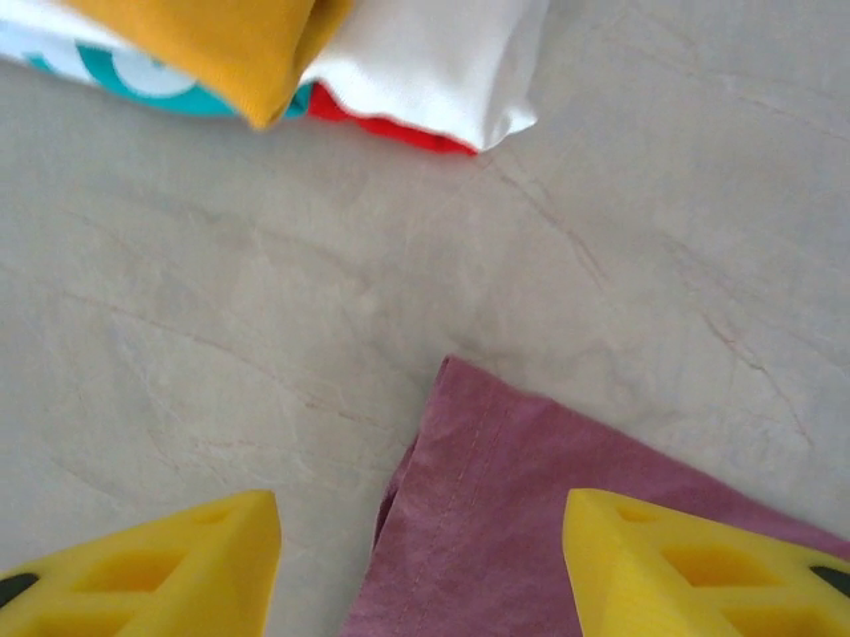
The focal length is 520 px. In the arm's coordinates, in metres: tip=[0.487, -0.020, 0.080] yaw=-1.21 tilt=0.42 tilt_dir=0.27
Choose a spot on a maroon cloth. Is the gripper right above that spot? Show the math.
Maroon cloth: at (468, 560)
Where the gripper would land: (412, 443)
Offset right in the image ~ 0.016 m
Offset up in the image ~ -0.037 m
Image right, in the arm's axes = (cos(yaw), sin(yaw)) = (cos(-1.21), sin(-1.21)) = (0.353, -0.936)
Image up, in the arm's axes = (-sin(yaw), cos(yaw)) = (0.936, 0.353)
Move = offset right * image right + offset up * image up = 0.016 * (0.353, -0.936) + (-0.037) * (0.936, 0.353) = (-0.029, -0.028) m
Target = tip + move = (0.487, -0.020) + (-0.029, -0.028) = (0.458, -0.048) m
Length of the move = sqrt((-0.029)**2 + (-0.028)**2) = 0.040 m
Lined up (within 0.02 m)? 0.040 >= 0.02, so no
